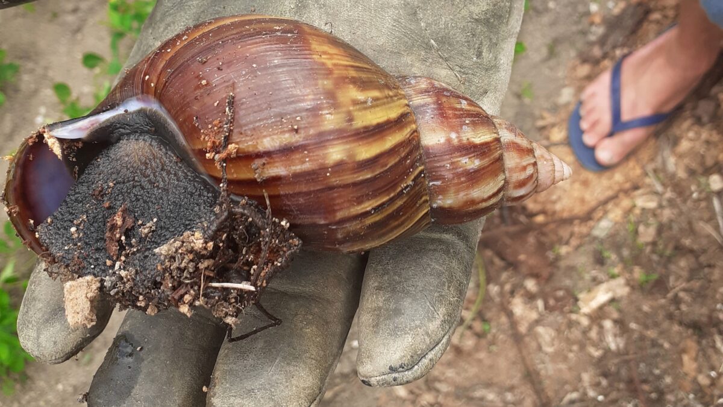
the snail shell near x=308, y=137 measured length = 14 centimeters
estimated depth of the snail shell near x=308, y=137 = 18 centimeters
